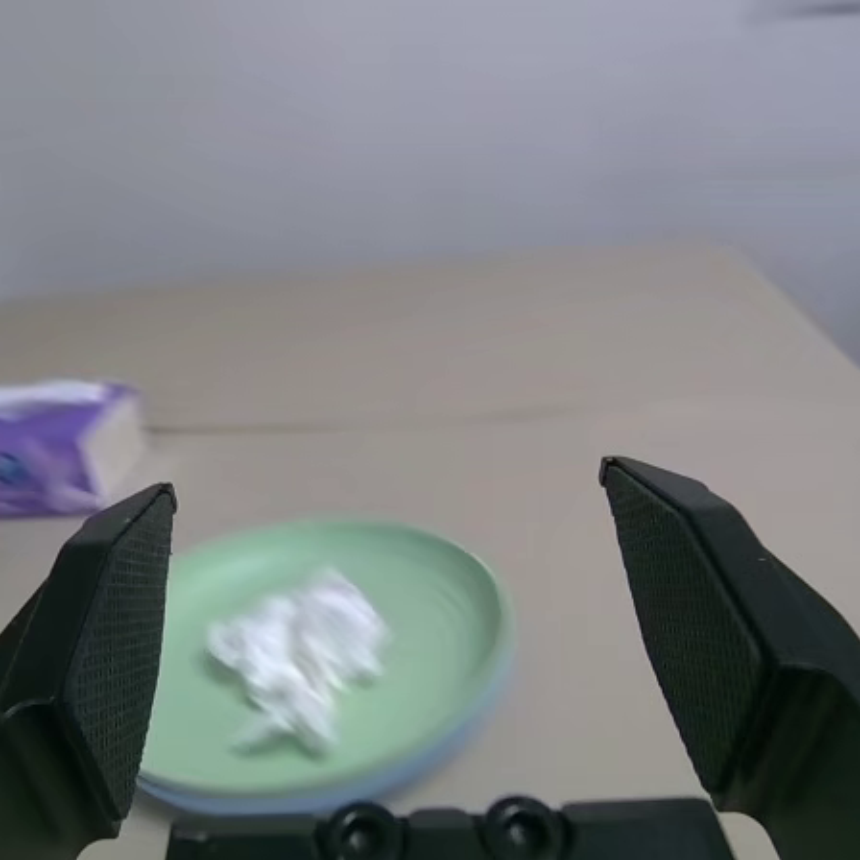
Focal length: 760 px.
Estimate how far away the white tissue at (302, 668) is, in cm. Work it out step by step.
Real size ≈ 6.9 cm
Edges: (269, 599), (335, 736)
Size in pixels = sqrt((335 - 269)^2 + (736 - 599)^2) = 152 px
Distance = focal length * real size / size in pixels = 760 * 6.9 / 152 = 34.5 cm
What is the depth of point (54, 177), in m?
1.219
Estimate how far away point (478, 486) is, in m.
0.522
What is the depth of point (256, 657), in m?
0.330
